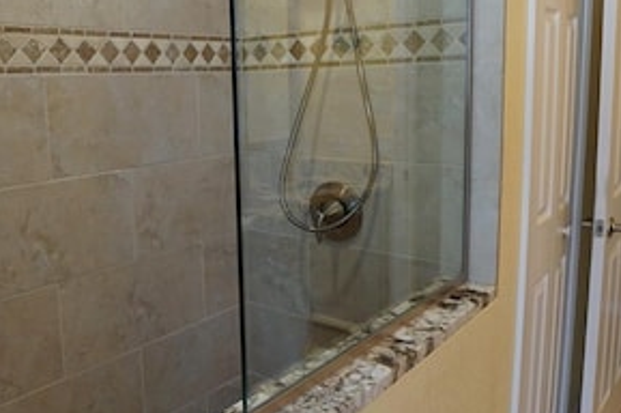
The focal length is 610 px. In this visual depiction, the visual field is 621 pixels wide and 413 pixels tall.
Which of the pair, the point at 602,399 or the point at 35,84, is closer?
the point at 35,84

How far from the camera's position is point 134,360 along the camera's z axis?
1.82 meters

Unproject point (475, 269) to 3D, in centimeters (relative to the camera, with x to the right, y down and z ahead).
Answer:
(43, 16, 169)

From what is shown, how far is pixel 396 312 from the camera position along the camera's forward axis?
4.79 ft

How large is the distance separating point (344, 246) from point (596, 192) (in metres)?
0.92

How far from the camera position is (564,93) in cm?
203

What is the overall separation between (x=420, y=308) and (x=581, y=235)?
1242mm

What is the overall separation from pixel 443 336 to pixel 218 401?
1068mm

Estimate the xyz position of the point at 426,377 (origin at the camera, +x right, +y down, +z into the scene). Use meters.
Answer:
(0.23, 0.35, 1.33)

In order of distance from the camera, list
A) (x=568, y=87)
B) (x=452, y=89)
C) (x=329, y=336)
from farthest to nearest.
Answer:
(x=568, y=87)
(x=452, y=89)
(x=329, y=336)

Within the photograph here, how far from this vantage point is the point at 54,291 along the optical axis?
5.16ft

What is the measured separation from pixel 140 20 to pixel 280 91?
0.46m

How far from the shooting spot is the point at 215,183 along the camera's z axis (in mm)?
2030

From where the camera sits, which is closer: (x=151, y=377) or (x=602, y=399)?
(x=151, y=377)

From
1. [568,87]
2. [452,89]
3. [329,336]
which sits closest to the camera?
[329,336]

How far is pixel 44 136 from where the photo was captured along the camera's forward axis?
149cm

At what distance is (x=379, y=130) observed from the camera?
6.01ft

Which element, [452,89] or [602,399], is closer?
[452,89]

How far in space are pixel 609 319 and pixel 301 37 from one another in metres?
1.52

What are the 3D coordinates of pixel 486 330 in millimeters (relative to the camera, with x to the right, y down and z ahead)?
(435, 308, 1616)

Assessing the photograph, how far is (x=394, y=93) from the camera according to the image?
5.90ft

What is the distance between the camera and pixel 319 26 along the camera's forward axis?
1.78 meters

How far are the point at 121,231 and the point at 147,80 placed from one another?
0.45m
